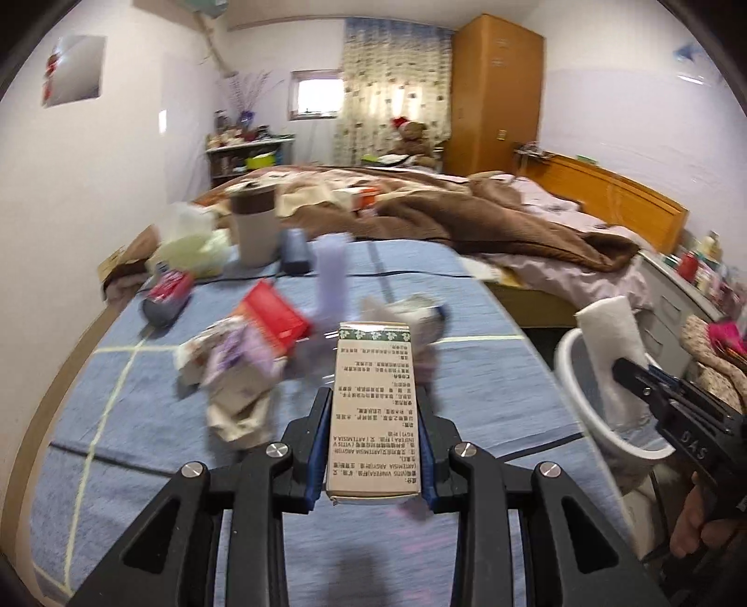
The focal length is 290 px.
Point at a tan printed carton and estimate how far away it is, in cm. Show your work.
Location: (373, 411)
Endpoints: (331, 412), (417, 409)
Span in the image = sqrt((417 - 331)^2 + (412 - 409)^2) = 86 px
Actual span: about 3.1 cm
Distance from the camera = focal length * actual span / span in the image = 290 * 3.1 / 86 = 10.5 cm
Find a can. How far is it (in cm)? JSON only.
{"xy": [167, 299], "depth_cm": 29.3}
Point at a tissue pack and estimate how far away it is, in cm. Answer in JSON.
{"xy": [191, 247], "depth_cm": 38.1}
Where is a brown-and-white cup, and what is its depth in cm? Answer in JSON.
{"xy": [254, 228], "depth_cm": 40.2}
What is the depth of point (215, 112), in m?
1.762
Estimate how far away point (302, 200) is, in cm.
82.3
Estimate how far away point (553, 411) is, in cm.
23.7
